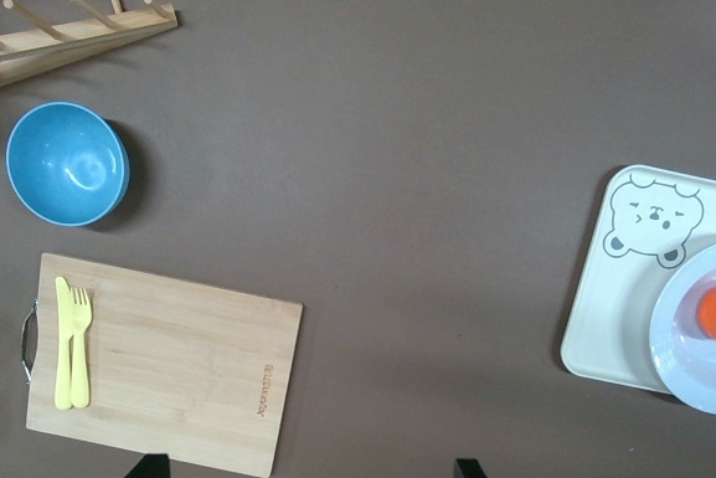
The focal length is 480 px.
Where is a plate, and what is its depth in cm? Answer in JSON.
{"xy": [695, 365], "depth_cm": 60.7}
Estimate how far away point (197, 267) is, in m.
0.600
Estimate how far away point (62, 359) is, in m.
0.604
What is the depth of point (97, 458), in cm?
64.2
